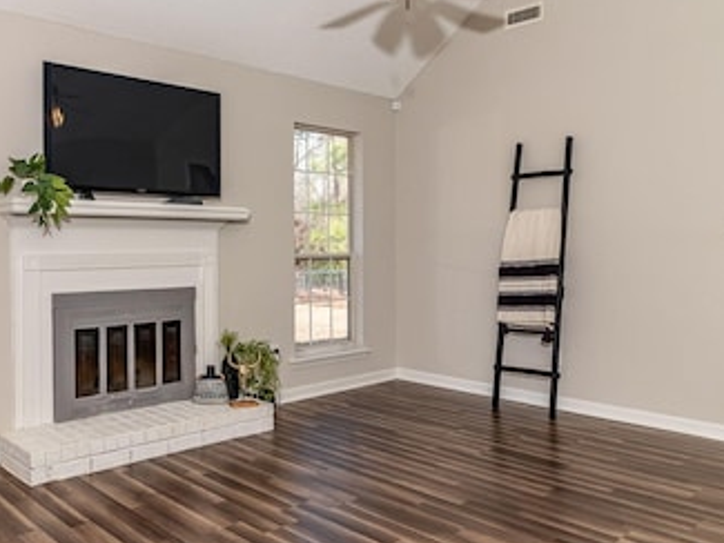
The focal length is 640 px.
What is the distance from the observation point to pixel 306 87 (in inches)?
193

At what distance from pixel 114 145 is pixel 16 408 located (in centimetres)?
160

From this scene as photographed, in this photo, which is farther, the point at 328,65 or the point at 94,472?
the point at 328,65

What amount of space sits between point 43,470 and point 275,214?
245 cm

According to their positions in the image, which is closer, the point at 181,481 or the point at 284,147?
the point at 181,481

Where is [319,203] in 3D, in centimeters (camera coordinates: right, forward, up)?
(-37, 524, 56)

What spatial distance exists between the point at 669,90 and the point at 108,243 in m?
3.59

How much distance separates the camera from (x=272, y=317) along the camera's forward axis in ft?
15.5

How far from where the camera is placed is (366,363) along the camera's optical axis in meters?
5.44

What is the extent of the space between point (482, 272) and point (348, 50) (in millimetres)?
1982

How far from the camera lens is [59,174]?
332 centimetres

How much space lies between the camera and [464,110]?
524cm

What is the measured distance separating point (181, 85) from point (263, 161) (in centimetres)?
85

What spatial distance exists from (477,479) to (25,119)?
119 inches

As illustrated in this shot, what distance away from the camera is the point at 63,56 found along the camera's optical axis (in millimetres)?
3411

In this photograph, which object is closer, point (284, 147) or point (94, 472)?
point (94, 472)

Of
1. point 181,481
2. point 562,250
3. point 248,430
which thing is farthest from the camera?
point 562,250

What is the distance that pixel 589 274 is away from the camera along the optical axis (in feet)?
15.6

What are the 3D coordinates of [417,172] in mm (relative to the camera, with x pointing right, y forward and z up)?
(422, 5536, 837)

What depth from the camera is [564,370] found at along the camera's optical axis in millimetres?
4857

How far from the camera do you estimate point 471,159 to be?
5.24 meters

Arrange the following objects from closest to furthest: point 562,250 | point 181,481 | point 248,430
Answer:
point 181,481, point 248,430, point 562,250

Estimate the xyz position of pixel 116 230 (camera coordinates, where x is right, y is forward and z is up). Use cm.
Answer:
(-148, 366, 25)
